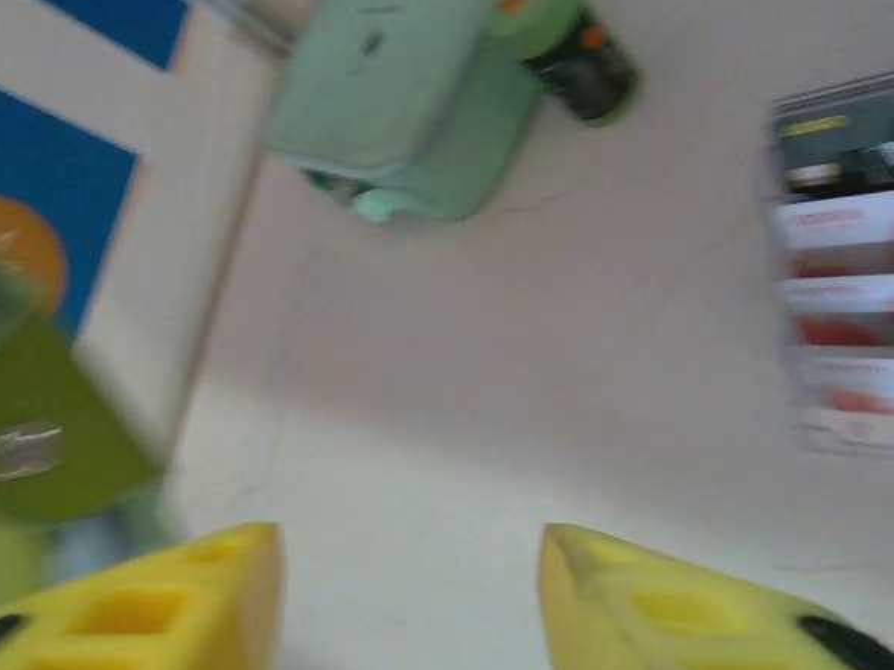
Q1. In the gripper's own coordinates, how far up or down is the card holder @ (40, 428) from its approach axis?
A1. 6 millimetres up

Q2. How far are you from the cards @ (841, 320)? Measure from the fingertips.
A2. 227 millimetres

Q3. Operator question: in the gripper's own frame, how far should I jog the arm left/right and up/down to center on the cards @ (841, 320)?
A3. 171 millimetres right, then 28 millimetres down

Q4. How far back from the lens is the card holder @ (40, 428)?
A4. 113 millimetres

